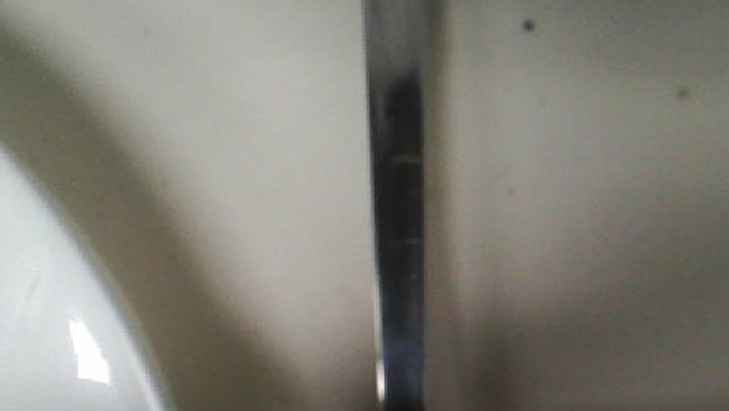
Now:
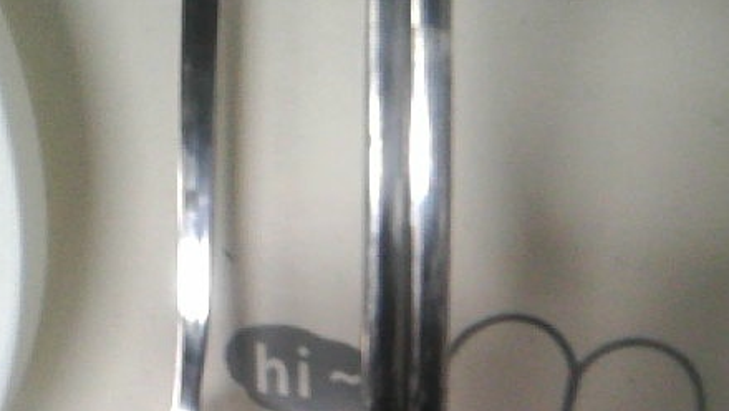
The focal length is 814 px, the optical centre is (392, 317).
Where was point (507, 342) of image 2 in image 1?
out of view
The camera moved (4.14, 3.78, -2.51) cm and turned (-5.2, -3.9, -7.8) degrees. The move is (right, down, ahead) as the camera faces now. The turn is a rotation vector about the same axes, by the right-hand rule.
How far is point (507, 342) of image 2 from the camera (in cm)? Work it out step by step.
In image 1: out of view, so can't triangulate
Estimated depth ~ 14.9 cm
